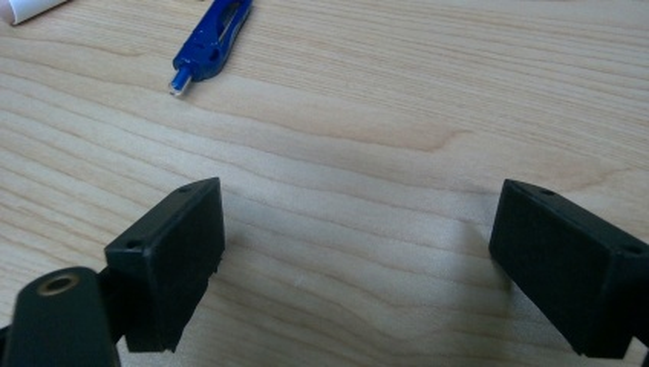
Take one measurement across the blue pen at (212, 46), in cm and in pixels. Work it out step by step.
True span ~ 1.6 cm
Edges: (193, 34), (227, 57)
Span in the image = sqrt((227 - 193)**2 + (57 - 34)**2) = 41 px
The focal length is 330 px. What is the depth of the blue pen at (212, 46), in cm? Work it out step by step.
Distance = focal length * true span / span in the image = 330 * 1.6 / 41 = 12.9 cm
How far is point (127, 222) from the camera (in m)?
0.106
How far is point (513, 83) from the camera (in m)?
0.132
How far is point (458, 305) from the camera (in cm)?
9.6
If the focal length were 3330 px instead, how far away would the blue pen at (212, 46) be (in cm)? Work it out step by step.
Distance = focal length * true span / span in the image = 3330 * 1.6 / 41 = 130.0 cm
